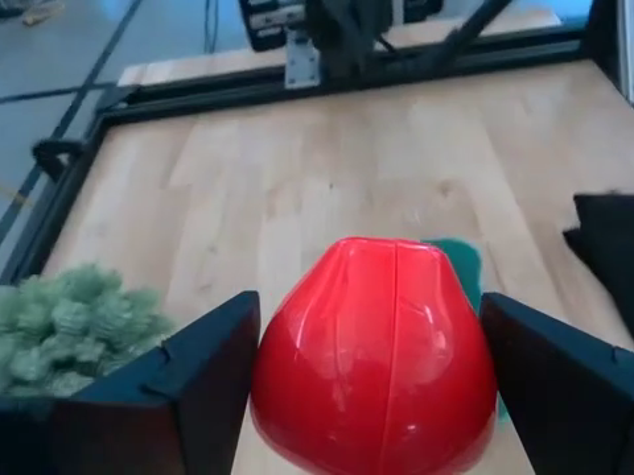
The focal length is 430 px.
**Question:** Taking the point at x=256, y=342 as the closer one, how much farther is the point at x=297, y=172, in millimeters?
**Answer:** 428 millimetres.

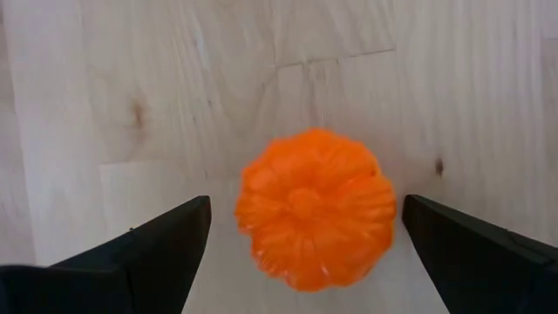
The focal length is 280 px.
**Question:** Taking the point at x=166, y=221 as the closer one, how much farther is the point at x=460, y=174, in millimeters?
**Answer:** 36 millimetres.

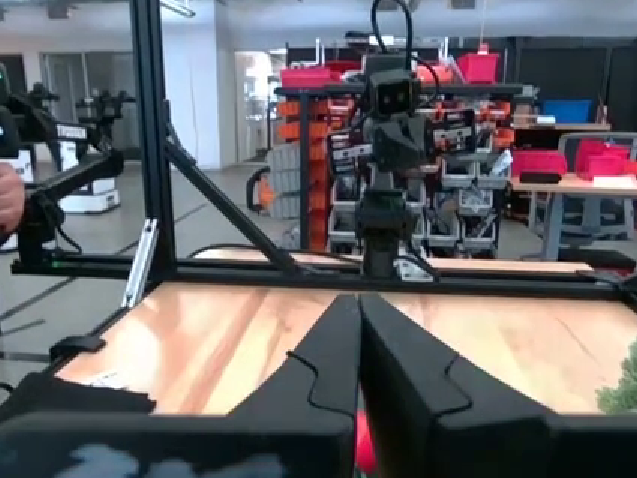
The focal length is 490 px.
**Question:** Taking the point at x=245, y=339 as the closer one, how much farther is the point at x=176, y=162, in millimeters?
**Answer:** 145 millimetres.

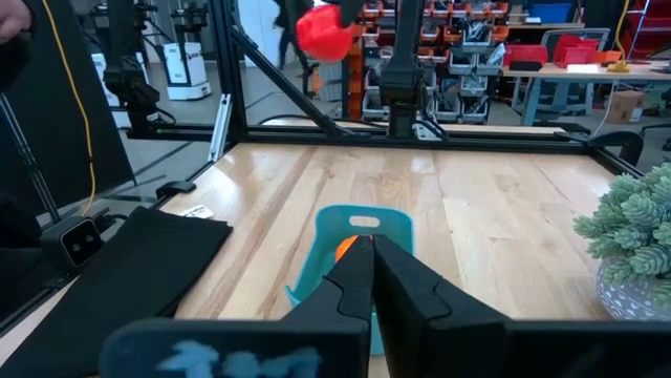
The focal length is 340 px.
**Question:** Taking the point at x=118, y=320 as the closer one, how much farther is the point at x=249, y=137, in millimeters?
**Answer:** 478 millimetres.

